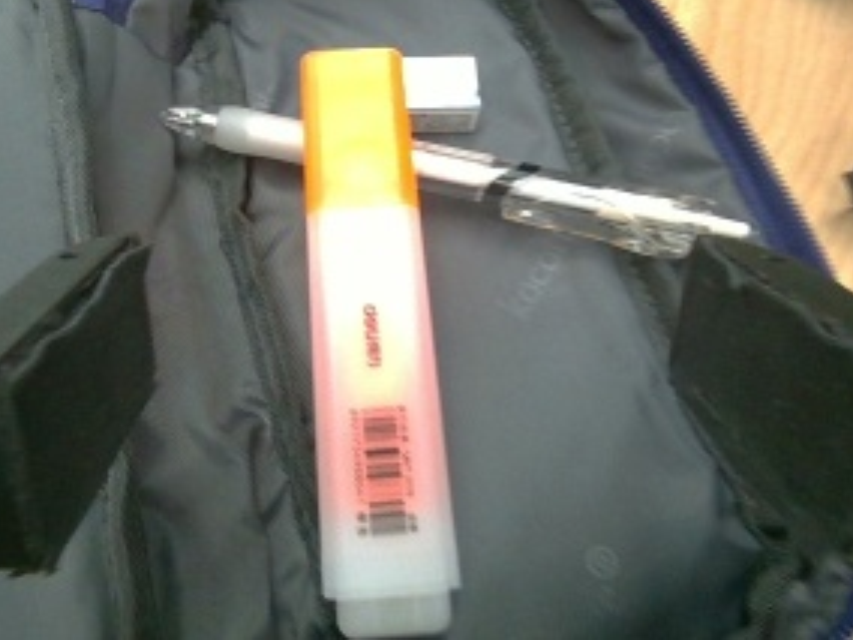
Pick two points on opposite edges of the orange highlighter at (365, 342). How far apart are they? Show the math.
Real span ≈ 2.3 cm
Edges: (314, 345), (431, 340)
Apparent span = sqrt((431 - 314)^2 + (345 - 340)^2) = 117 px
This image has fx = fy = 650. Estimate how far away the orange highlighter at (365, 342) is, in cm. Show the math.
Distance from the camera = focal length * real span / apparent span = 650 * 2.3 / 117 = 12.8 cm
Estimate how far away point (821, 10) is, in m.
0.216
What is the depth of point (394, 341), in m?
0.128
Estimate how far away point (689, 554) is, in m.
0.137
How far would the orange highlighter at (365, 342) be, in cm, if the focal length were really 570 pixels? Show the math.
Distance from the camera = focal length * real span / apparent span = 570 * 2.3 / 117 = 11.2 cm
